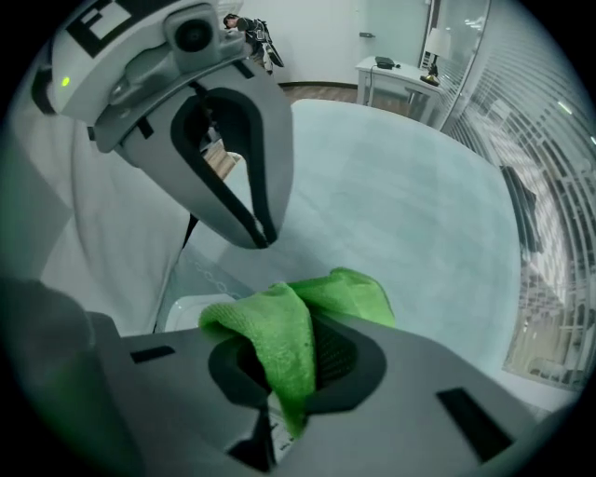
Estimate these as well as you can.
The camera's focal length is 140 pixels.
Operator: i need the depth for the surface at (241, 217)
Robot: roughly 72 mm
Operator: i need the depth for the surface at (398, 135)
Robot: roughly 214 mm
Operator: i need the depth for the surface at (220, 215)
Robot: roughly 68 mm
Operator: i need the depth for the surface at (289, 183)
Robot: roughly 80 mm
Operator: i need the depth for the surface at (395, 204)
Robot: roughly 172 mm
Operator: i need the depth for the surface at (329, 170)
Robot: roughly 207 mm
